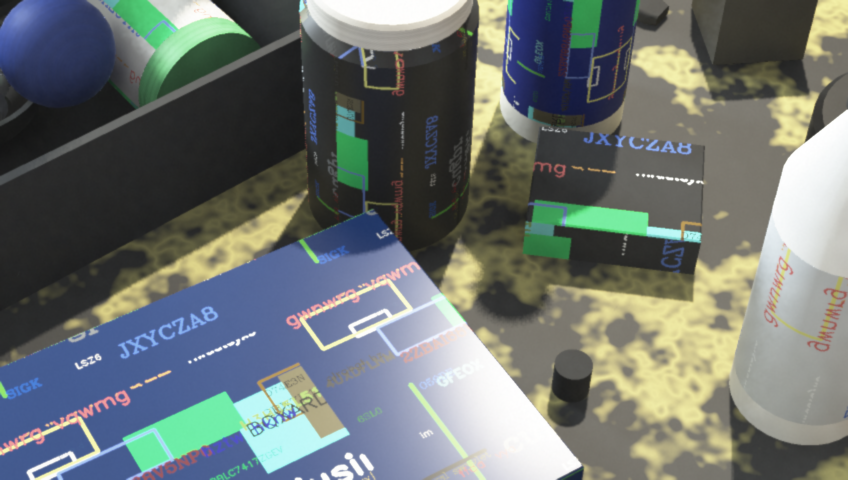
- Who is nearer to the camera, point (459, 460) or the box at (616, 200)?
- point (459, 460)
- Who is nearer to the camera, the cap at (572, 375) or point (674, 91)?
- the cap at (572, 375)
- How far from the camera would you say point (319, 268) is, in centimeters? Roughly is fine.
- 68 cm
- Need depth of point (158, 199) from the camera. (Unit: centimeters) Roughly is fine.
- 78 cm
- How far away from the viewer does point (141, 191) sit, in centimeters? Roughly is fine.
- 77 cm
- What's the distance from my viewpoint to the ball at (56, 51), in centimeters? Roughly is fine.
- 76 cm
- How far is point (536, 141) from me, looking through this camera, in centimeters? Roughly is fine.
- 83 cm
